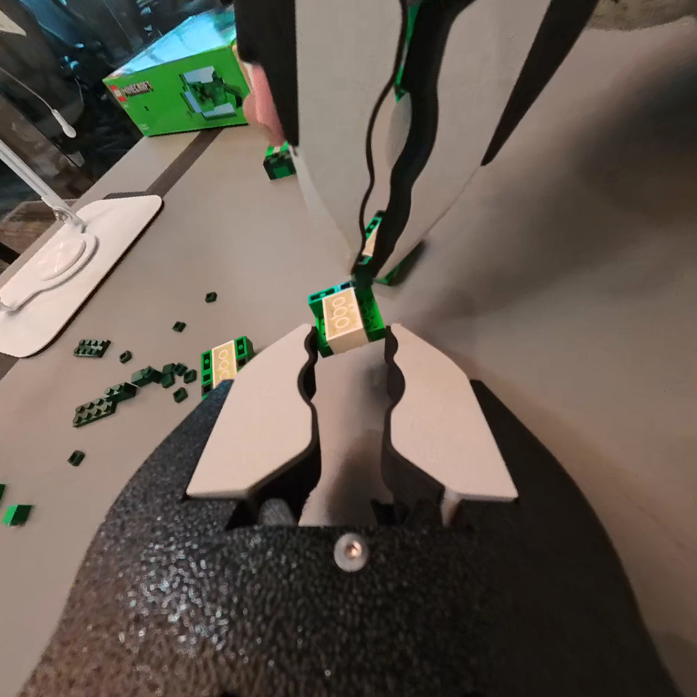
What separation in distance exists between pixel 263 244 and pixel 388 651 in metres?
0.270

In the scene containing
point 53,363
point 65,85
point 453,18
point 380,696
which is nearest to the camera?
point 380,696

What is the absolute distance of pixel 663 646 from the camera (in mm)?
94

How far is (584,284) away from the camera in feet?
0.528

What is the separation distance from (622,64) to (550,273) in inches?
9.21

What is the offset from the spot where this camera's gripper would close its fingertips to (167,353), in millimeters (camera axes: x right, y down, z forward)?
(-139, 13, 81)

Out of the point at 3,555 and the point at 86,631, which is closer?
the point at 86,631

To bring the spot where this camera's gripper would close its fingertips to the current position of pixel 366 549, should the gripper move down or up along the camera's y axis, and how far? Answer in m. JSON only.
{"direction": "down", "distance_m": 0.044}

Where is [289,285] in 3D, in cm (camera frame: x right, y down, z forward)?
(-4.6, -4.9, 22.5)

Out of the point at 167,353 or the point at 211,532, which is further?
the point at 167,353

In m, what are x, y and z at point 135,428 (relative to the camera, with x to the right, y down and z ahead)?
(-0.143, 0.054, 0.197)

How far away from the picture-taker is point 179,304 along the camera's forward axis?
250 millimetres

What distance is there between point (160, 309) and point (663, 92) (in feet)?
1.392

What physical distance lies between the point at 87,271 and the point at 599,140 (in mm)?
474

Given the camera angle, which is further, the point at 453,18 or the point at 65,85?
the point at 65,85

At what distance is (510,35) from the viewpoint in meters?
0.078

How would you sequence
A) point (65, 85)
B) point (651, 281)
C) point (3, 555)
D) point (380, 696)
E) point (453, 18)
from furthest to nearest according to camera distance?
point (65, 85) → point (3, 555) → point (651, 281) → point (453, 18) → point (380, 696)

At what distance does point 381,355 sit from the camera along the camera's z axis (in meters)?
0.174

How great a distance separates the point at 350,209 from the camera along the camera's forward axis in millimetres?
103

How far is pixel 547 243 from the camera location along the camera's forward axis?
180 mm

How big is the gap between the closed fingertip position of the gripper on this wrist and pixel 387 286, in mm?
68

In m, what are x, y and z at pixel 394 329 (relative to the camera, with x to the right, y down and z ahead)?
(0.019, -0.008, 0.121)

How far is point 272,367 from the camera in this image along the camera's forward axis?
9.9 centimetres

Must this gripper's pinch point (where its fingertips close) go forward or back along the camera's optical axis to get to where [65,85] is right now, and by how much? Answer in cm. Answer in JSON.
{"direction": "forward", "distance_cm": 188.3}

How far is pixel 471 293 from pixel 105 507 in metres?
0.253

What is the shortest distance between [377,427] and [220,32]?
1.693ft

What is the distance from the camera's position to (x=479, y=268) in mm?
185
